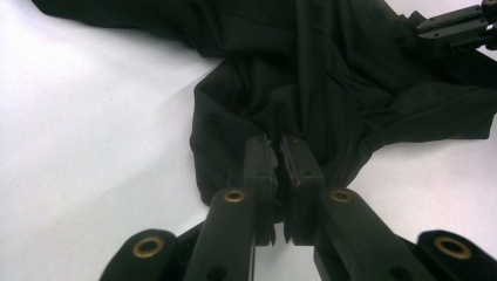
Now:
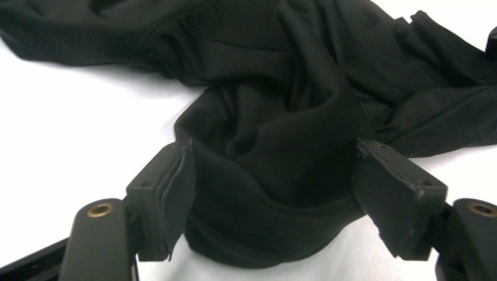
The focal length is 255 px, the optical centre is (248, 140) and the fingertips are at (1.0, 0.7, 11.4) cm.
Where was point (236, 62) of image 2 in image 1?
[254, 38]
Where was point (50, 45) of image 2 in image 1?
[79, 3]
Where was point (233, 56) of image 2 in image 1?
[252, 32]
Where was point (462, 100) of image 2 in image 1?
[457, 95]
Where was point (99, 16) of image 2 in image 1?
out of view
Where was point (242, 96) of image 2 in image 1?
[256, 70]
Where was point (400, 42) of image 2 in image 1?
[401, 39]
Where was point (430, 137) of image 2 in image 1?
[424, 125]
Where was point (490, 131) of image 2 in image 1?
[477, 127]
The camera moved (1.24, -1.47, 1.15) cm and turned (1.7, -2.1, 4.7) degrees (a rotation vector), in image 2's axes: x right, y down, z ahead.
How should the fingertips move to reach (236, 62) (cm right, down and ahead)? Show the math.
Match in image 1: (254, 38)
Lens distortion: small
Corrected for the turn = (254, 38) rotated by (-1.7, 2.1, -4.7) degrees = (255, 46)
Disparity in x = 255 - 236 = 19 px
Pixels from centre = 255 - 248 = 7 px
Depth = (focal length * move right - pixels from centre * move ahead) / disparity = (255 * 1.24 - 7 * 1.15) / 19 = (316.2 - 8.05) / 19 = 308.15 / 19 = 16.2 cm
Right of the camera = (x - centre x) * depth / focal length = (236 - 248) * 16.2 / 255 = -0.8 cm
Down from the camera = (y - centre y) * depth / focal length = (62 - 140) * 16.2 / 255 = -5.0 cm
Offset = (right, down, depth) - fingertips = (-0.8, -5.0, 16.2) - (1.0, 0.7, 11.4) = (-1.8, -5.7, 4.8) cm
Between the fingers? no
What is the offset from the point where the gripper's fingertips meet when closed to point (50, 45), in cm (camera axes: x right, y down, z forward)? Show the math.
Match in image 1: (79, 3)
Lens distortion: small
Corrected for the turn = (79, 3) rotated by (-1.7, 2.1, -4.7) degrees = (85, 29)
Disparity in x = 85 - 50 = 35 px
Pixels from centre = 85 - 248 = -163 px
Depth = (focal length * move right - pixels from centre * move ahead) / disparity = (255 * 1.24 - (-163) * 1.15) / 35 = (316.2 - (-187.45)) / 35 = 503.65 / 35 = 14.4 cm
Right of the camera: about -11.3 cm
Down from the camera: about -5.5 cm
Offset = (right, down, depth) - fingertips = (-11.3, -5.5, 14.4) - (1.0, 0.7, 11.4) = (-12.3, -6.2, 3.0) cm
Between the fingers? no
